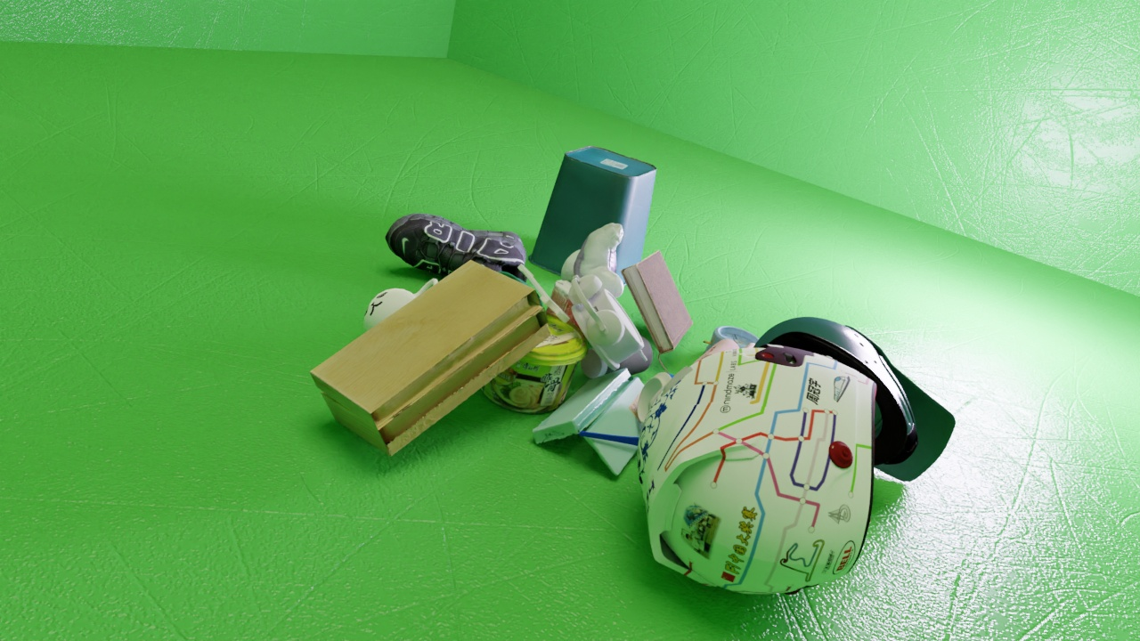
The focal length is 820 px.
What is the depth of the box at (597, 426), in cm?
106.1
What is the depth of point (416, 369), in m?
0.90
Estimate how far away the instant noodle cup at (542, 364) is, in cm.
109.1
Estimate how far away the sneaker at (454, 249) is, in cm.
136.6
